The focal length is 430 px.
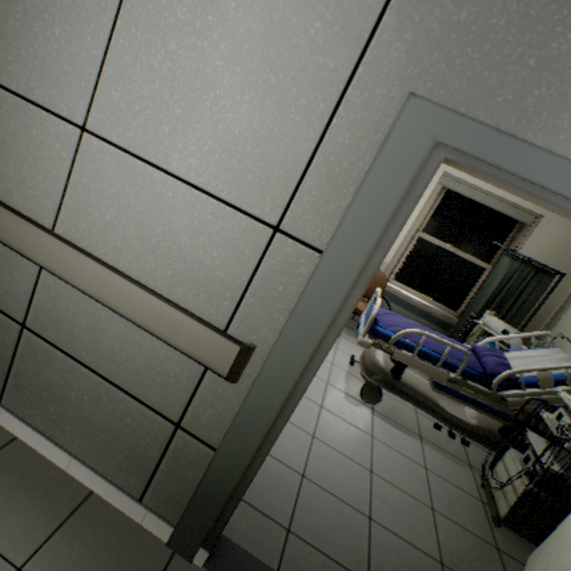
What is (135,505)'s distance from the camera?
2.02 metres

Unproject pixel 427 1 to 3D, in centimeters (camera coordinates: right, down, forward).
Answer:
(43, -87, 137)

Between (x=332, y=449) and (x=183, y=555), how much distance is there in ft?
5.38

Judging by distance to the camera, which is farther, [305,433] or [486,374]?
[486,374]

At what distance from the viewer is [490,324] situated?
5200mm

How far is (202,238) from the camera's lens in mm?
1676

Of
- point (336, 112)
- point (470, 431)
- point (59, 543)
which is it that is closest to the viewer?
point (336, 112)

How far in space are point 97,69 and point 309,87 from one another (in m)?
0.86

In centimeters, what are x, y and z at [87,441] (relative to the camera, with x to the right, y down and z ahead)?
(-100, 78, 202)

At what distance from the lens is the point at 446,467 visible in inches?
159

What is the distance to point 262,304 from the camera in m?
1.69

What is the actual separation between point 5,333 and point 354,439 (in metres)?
2.81

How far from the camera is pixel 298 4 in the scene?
1.43 metres

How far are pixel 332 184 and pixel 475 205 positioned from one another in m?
5.39

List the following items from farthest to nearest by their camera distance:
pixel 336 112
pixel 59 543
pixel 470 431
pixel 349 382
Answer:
1. pixel 349 382
2. pixel 470 431
3. pixel 59 543
4. pixel 336 112

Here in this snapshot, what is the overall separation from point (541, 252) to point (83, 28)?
20.1 ft

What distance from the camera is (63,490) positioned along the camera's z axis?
1.97 metres

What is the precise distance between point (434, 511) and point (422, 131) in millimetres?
2984

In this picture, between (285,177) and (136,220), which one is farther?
(136,220)

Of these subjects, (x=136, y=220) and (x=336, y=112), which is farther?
(x=136, y=220)

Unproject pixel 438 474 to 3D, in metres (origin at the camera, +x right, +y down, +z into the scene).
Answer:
(1.28, 1.62, 3.86)

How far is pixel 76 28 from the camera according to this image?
62.7 inches

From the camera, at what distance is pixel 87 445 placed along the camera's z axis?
6.66ft
